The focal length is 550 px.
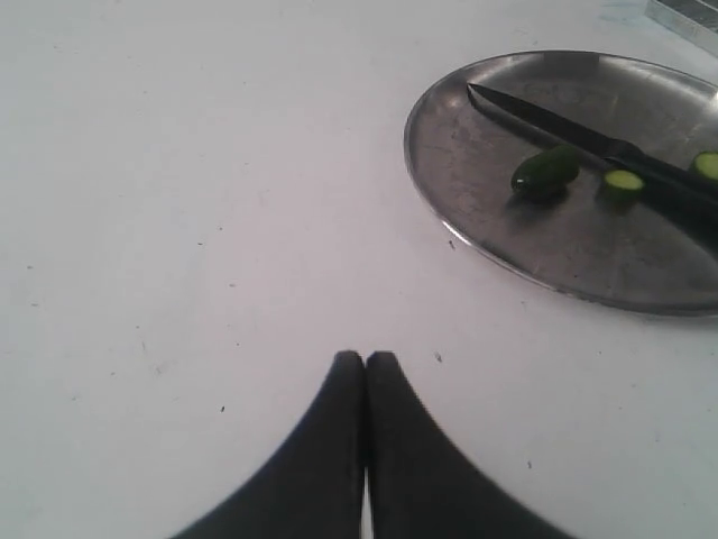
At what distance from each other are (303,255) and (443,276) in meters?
0.074

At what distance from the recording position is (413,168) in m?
0.349

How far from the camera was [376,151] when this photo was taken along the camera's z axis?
0.366m

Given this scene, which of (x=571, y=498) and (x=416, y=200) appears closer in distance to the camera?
(x=571, y=498)

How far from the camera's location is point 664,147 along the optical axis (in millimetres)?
374

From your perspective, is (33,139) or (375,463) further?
(33,139)

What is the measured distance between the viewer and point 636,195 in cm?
33.0

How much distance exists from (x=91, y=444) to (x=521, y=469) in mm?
165

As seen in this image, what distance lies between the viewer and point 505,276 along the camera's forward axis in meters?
0.286

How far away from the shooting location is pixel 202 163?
0.351m

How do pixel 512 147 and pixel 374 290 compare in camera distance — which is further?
pixel 512 147

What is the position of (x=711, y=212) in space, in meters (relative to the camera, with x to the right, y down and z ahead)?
(0.204, -0.018, 0.321)

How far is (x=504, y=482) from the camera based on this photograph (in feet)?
0.682

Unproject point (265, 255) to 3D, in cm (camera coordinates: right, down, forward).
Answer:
(-4.9, 0.6, 29.2)

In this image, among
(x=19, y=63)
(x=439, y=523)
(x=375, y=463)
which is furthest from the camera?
(x=19, y=63)

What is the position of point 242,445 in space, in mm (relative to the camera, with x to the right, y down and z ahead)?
(-44, 78, 215)

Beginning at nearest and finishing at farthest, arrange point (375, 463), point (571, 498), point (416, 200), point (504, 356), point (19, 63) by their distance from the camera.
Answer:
point (375, 463), point (571, 498), point (504, 356), point (416, 200), point (19, 63)

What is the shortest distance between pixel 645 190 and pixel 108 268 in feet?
1.017

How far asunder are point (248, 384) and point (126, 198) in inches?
6.00

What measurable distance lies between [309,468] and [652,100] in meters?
0.433

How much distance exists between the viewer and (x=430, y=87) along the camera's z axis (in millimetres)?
416

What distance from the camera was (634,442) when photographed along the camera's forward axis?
22.1 cm

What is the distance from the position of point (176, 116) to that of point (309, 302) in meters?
0.200
